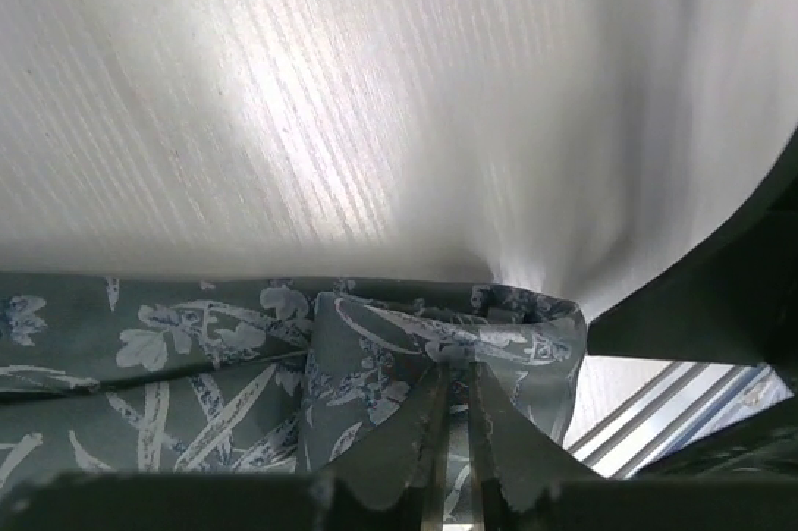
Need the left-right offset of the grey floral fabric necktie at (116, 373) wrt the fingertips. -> left by 8 centimetres
